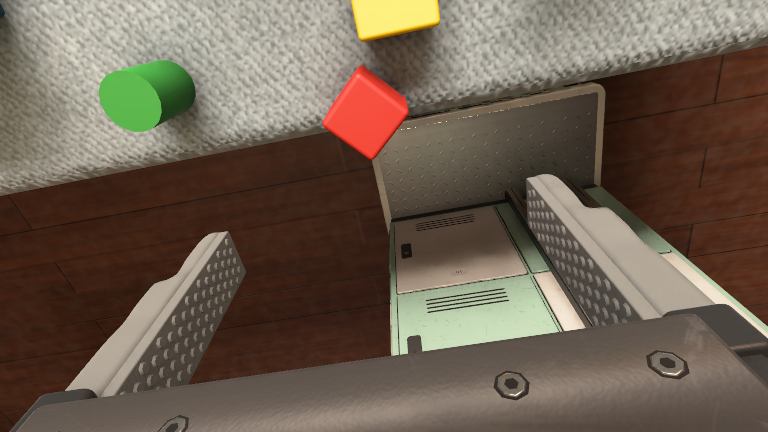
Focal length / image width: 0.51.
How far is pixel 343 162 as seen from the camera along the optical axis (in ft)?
3.938

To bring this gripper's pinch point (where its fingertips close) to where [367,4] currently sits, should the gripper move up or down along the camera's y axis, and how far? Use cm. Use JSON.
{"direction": "up", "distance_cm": 15.1}

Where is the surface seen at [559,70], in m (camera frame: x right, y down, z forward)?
(0.148, -0.123, 0.339)

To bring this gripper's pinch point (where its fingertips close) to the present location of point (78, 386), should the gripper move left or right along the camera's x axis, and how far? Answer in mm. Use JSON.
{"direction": "left", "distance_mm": 67}

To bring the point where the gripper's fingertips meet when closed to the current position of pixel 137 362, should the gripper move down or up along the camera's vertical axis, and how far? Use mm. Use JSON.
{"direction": "down", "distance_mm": 31}

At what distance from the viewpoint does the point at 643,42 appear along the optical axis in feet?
1.075

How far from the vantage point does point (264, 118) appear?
14.07 inches

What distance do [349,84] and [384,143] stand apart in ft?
0.169

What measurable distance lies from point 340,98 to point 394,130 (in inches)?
1.86

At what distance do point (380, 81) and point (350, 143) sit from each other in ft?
0.189

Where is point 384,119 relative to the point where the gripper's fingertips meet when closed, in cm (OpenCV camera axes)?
(0.3, -7.8, 15.5)

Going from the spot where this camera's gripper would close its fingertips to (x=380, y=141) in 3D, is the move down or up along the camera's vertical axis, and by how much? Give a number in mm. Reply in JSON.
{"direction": "up", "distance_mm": 63}

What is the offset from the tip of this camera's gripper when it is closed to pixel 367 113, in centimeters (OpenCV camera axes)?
(-1.0, -8.2, 15.3)

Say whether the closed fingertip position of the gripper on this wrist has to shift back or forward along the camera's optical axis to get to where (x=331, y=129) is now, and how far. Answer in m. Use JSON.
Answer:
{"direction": "forward", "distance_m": 0.159}

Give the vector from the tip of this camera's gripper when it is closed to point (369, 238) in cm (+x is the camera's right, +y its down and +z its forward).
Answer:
(-4.5, 6.9, 117.0)

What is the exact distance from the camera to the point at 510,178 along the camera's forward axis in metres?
1.050

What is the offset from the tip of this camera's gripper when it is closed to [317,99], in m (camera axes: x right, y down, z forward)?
(-0.055, -0.105, 0.197)

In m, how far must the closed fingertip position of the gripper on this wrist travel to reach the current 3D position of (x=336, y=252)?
1.212

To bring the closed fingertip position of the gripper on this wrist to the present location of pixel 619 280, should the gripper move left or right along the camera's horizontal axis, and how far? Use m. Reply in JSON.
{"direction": "right", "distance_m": 0.054}

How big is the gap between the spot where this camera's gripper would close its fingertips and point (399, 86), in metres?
0.224
